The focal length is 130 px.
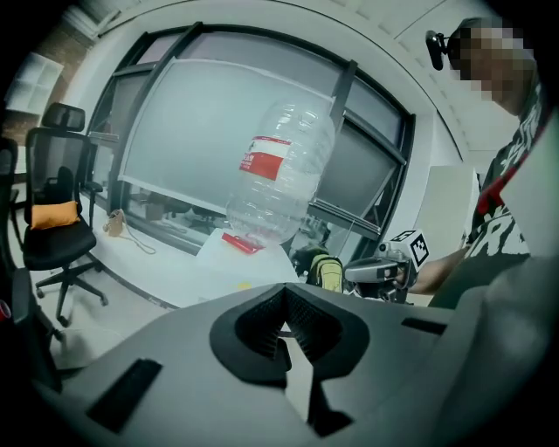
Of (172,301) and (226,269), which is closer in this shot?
(226,269)

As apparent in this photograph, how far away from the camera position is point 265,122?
12.21 inches

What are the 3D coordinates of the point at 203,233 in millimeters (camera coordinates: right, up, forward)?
(-679, -109, 1060)

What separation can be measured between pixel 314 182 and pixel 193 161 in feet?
3.227

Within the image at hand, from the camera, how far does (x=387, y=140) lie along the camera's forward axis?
90.8 cm

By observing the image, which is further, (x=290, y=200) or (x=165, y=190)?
(x=165, y=190)

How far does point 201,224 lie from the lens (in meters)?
1.021

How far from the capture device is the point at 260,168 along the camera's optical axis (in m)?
0.305

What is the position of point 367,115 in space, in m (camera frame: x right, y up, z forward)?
(0.864, 1.054, 0.962)

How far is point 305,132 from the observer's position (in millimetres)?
296

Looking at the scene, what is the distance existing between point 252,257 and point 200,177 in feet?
2.884

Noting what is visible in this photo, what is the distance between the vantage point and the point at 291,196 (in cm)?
33.4

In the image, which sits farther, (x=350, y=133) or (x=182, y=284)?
(x=350, y=133)

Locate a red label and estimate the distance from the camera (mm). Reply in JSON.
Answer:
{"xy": [264, 160], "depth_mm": 300}

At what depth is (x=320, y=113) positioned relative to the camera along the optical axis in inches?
11.68

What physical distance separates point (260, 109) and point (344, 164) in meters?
0.844

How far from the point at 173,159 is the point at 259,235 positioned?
1063 mm

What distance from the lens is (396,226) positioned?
1004mm
